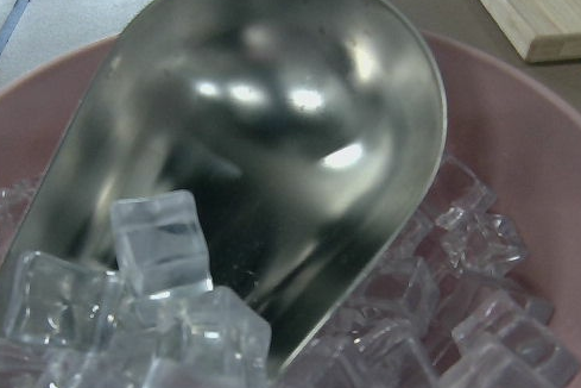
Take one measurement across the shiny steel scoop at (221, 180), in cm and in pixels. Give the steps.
Real span: about 10.6 cm
Edge pixels: (79, 109), (375, 258)
Span in pixels = sqrt((375 - 79)^2 + (258 - 109)^2) = 331 px
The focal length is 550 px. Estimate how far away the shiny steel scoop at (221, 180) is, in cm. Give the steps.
Distance = focal length * real span / span in pixels = 550 * 10.6 / 331 = 17.6 cm
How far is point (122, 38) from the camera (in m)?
0.179
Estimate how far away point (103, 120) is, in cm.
18.0
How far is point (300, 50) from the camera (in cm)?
17.9
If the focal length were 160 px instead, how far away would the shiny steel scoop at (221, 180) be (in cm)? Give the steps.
Distance = focal length * real span / span in pixels = 160 * 10.6 / 331 = 5.1 cm
